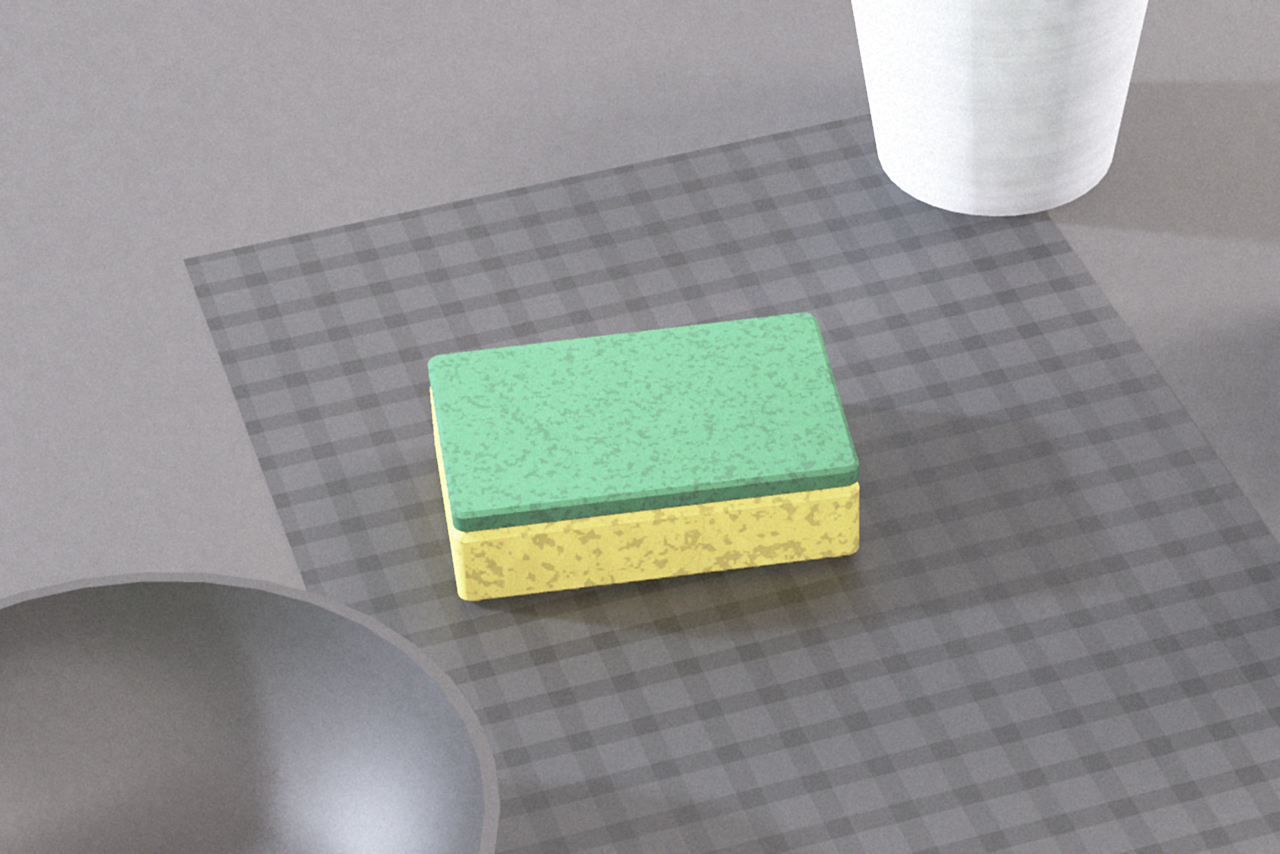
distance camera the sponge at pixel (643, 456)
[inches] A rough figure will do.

33in

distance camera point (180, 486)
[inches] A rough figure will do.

35in

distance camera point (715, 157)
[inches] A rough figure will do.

39in

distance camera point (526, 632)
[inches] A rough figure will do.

33in

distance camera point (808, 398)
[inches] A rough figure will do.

34in

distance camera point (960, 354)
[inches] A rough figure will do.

36in

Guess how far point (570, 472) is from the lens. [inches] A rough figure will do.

33in

